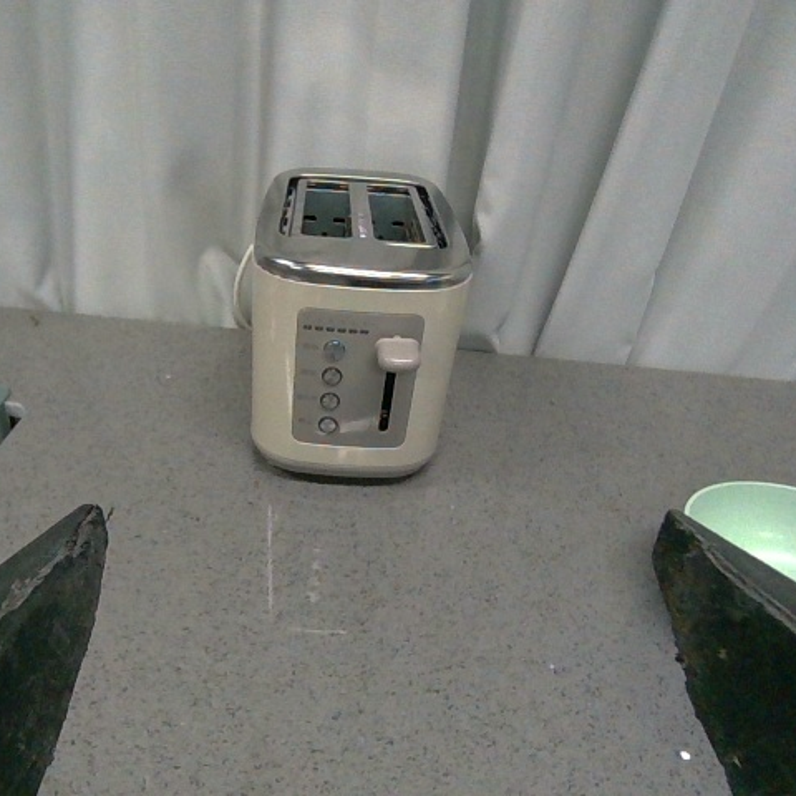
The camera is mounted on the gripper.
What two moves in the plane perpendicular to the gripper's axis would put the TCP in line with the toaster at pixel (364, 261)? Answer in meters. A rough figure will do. 0.02 m right / 0.06 m down.
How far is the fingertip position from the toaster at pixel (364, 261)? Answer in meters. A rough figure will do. About 0.34 m.
